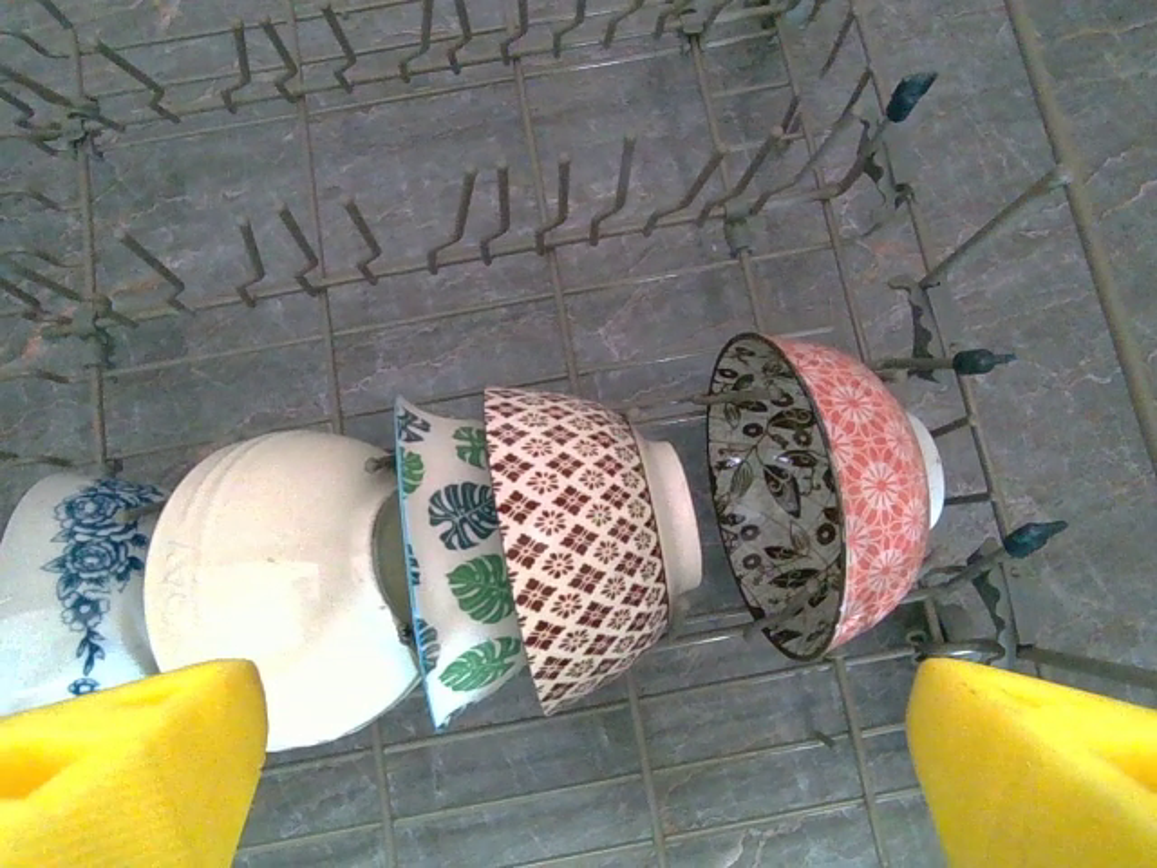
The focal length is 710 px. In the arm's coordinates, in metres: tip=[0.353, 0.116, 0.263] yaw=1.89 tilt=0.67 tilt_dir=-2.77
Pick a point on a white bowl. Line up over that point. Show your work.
White bowl: at (275, 570)
Going straight down, the gripper lands at: (603, 634)
Error right in the image ~ -0.100 m
Error up in the image ~ 0.018 m
Image right, in the arm's axes = (cos(yaw), sin(yaw)) = (cos(1.89), sin(1.89)) = (-0.314, 0.949)
Image up, in the arm's axes = (-sin(yaw), cos(yaw)) = (-0.949, -0.314)
Move = error right * image right + error up * image up = -0.100 * (-0.314, 0.949) + 0.018 * (-0.949, -0.314) = (0.014, -0.101) m
Target = tip + move = (0.353, 0.116) + (0.014, -0.101) = (0.367, 0.015) m
Length of the move = sqrt(0.014**2 + (-0.101)**2) = 0.102 m
Lined up already (within 0.02 m)? 0.102 >= 0.02, so no
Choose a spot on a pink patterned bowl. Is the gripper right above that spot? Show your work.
Pink patterned bowl: at (808, 525)
Going straight down, the gripper lands at: (603, 634)
Error right in the image ~ 0.086 m
Error up in the image ~ 0.039 m
Image right, in the arm's axes = (cos(yaw), sin(yaw)) = (cos(1.89), sin(1.89)) = (-0.314, 0.949)
Image up, in the arm's axes = (-sin(yaw), cos(yaw)) = (-0.949, -0.314)
Move = error right * image right + error up * image up = 0.086 * (-0.314, 0.949) + 0.039 * (-0.949, -0.314) = (-0.064, 0.069) m
Target = tip + move = (0.353, 0.116) + (-0.064, 0.069) = (0.289, 0.185) m
Length of the move = sqrt((-0.064)**2 + 0.069**2) = 0.094 m
Lined up (within 0.02 m)? 0.094 >= 0.02, so no
